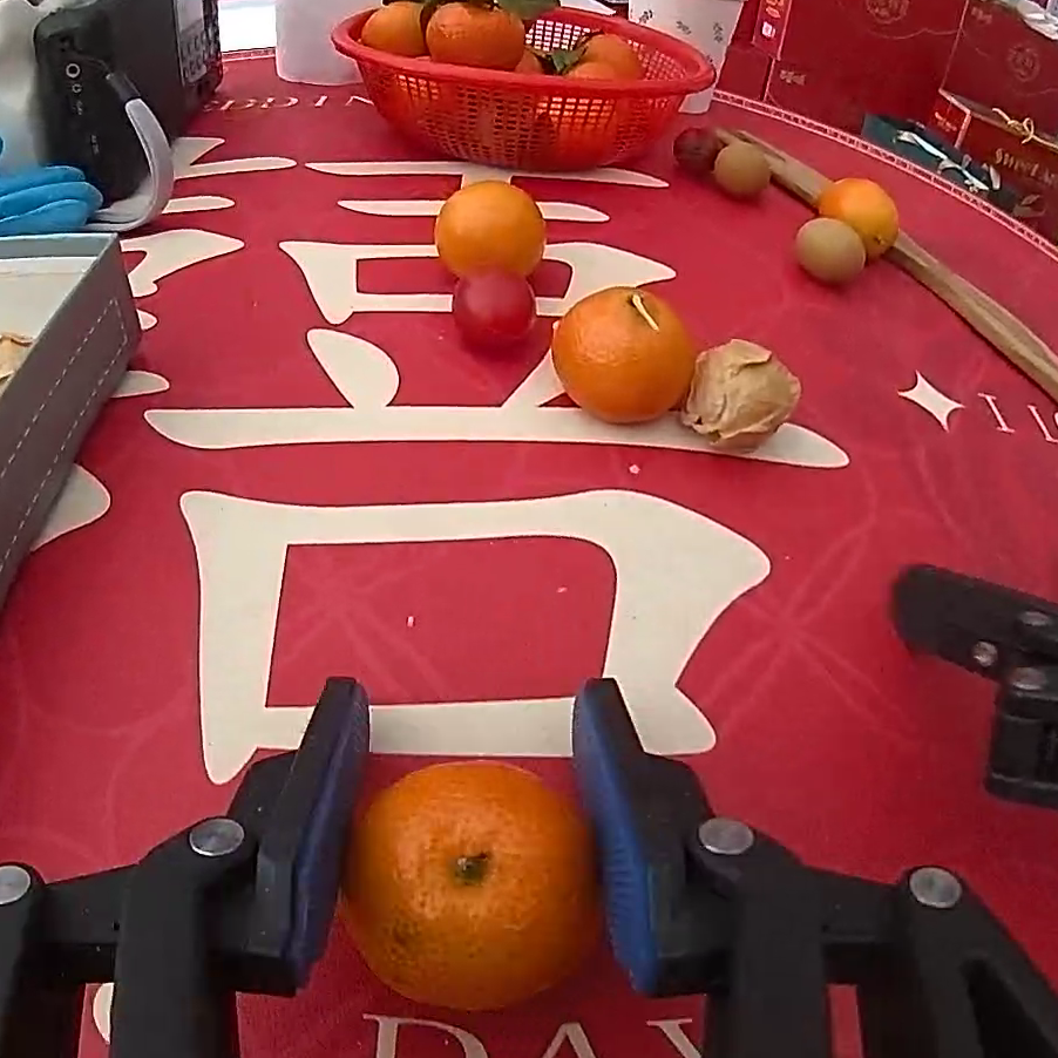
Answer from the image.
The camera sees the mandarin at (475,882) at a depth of 0.087 m.
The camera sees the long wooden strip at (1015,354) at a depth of 0.219 m.
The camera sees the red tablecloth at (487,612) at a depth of 0.145 m.
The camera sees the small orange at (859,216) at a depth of 0.237 m.
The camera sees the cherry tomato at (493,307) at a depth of 0.184 m.
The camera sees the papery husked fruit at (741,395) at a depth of 0.161 m.
